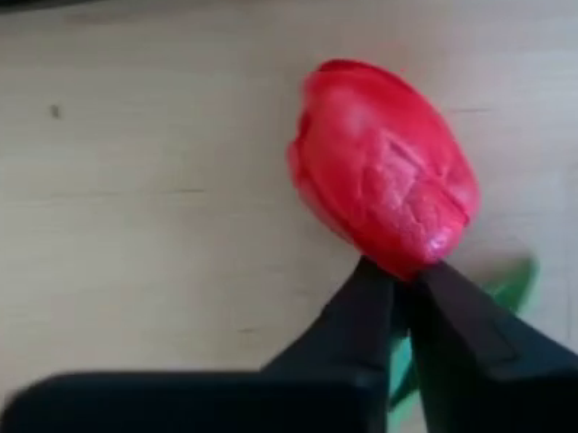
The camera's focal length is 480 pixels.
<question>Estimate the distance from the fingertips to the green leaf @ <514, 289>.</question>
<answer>The green leaf @ <514, 289> is located 3.7 cm from the end effector's fingertips.</answer>
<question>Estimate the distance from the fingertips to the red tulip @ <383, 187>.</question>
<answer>The red tulip @ <383, 187> is located 2.4 cm from the end effector's fingertips.</answer>
